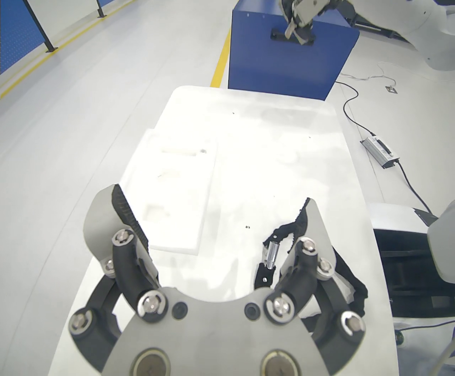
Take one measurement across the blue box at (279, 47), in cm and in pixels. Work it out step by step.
Physical size: about 40.3 cm
Opposite edges: (230, 41), (348, 56)
Size in pixels = sqrt((348 - 230)^2 + (56 - 41)^2) = 119 px
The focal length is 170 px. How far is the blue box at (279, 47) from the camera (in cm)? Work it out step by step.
Depth = focal length * physical size / size in pixels = 170 * 40.3 / 119 = 57.6 cm
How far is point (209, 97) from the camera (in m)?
0.612
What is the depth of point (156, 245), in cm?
31.5
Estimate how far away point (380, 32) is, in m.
2.661
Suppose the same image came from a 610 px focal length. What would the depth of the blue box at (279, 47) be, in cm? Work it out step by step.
Depth = focal length * physical size / size in pixels = 610 * 40.3 / 119 = 206.6 cm
